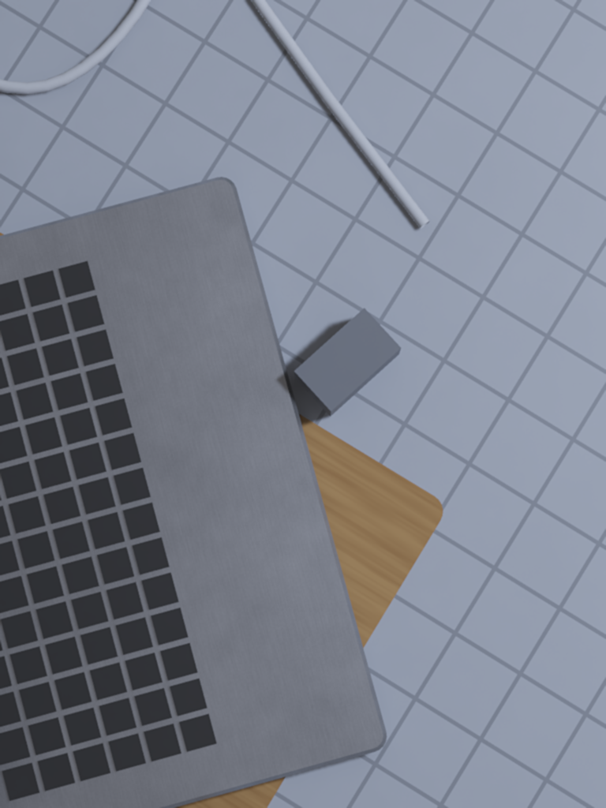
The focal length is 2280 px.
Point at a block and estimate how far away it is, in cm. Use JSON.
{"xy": [347, 361], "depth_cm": 119.0}
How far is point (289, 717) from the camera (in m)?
1.185
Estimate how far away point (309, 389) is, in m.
1.195
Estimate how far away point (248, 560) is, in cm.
119.3
